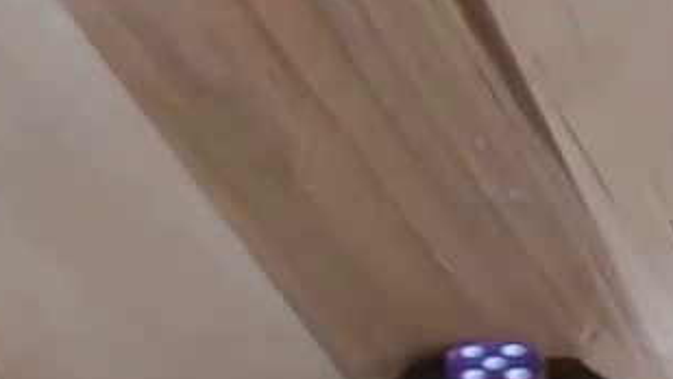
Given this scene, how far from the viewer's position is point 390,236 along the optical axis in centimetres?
9.8

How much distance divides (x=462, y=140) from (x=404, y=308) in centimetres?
2.7

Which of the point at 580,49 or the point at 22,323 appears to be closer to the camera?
the point at 580,49

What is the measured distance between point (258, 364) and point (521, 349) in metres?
0.04

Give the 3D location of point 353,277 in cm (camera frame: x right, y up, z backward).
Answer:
(0.3, -1.3, -10.1)

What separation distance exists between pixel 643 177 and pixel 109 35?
2.72 inches

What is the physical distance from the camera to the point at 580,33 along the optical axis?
0.08 meters

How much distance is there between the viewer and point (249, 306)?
106 mm

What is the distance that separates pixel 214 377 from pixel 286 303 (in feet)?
0.06

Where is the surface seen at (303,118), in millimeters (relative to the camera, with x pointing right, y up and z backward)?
(-4, 9, -93)

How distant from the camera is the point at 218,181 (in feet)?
0.32

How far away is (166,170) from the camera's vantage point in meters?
0.10

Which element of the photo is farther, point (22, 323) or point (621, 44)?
point (22, 323)

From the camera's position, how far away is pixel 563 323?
0.10 metres

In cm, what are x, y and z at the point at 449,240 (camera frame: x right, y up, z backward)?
(1.6, -0.7, -9.7)

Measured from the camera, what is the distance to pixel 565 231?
0.09 m

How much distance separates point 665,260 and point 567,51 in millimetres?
33

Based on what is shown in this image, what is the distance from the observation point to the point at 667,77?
0.08 meters

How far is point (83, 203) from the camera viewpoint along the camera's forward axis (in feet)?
0.34

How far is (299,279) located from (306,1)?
0.125 feet

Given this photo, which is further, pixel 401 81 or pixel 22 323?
pixel 22 323
